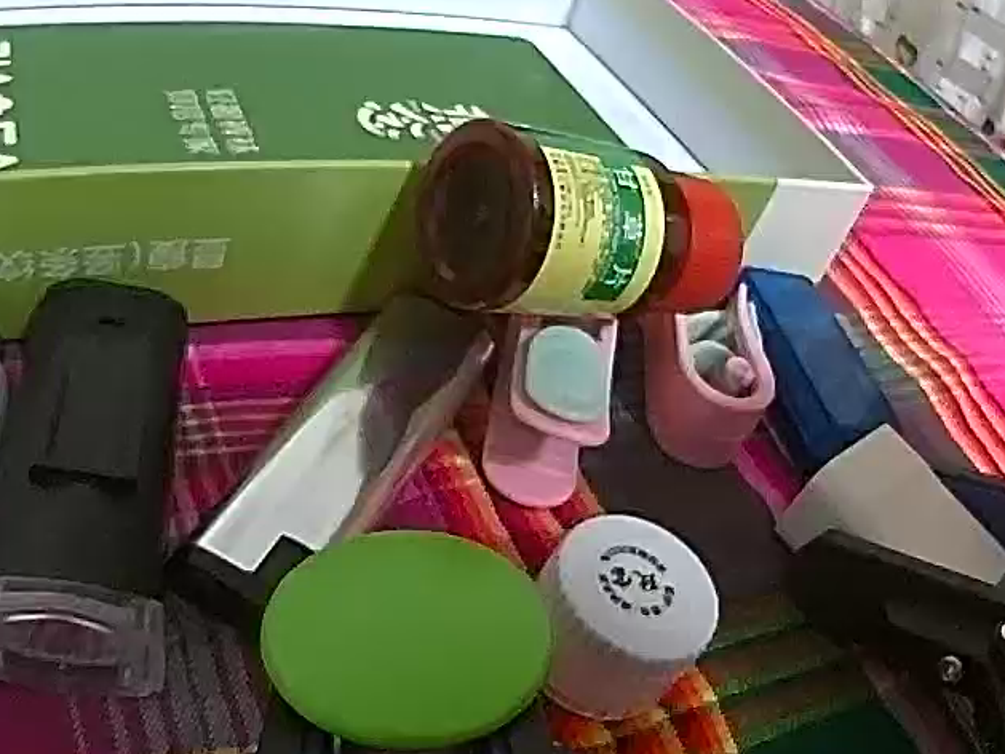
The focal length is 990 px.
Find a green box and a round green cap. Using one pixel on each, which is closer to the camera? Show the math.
Green box: pixel (237, 232), depth ≈ 16.5 cm
Round green cap: pixel (397, 636), depth ≈ 10.8 cm
Depths: 10.8 < 16.5
Answer: round green cap
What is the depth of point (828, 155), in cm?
22.8
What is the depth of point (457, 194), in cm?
15.4
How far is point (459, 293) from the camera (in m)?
0.156
